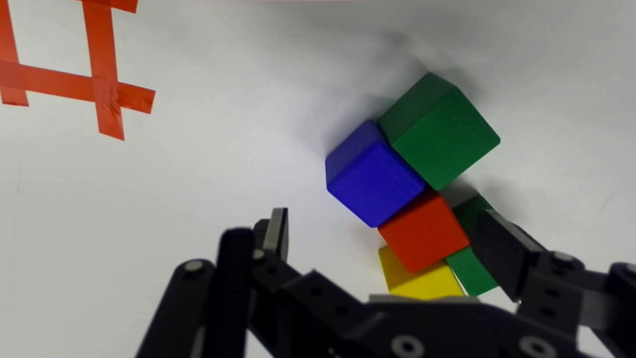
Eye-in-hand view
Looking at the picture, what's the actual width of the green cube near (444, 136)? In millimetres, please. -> 50 mm
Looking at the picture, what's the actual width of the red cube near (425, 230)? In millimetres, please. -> 50 mm
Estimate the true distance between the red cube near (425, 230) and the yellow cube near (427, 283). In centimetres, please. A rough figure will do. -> 5 cm
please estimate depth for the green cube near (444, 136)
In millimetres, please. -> 209 mm
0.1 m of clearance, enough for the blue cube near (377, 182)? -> Yes
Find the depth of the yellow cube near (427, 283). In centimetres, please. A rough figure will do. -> 26 cm
